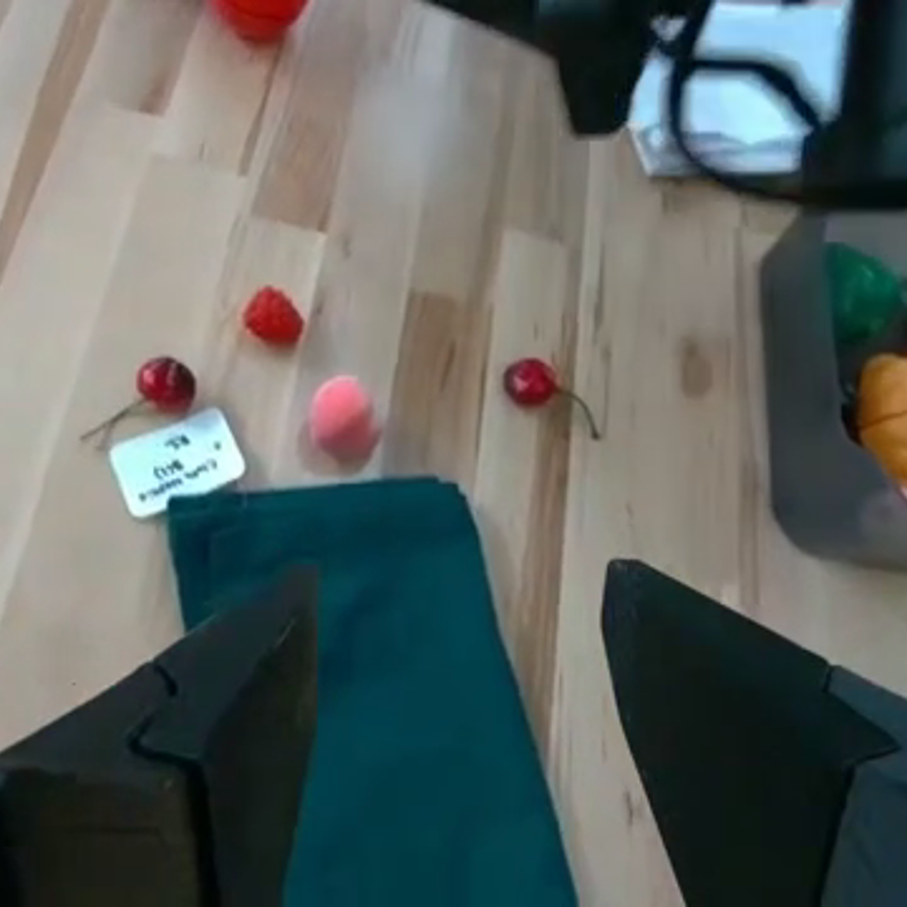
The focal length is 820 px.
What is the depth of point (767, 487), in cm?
40.5
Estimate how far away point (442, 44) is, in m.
0.463
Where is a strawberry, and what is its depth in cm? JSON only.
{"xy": [275, 313], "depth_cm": 36.0}
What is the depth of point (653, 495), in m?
0.389
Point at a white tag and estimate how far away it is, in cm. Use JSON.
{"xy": [177, 459], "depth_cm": 34.3}
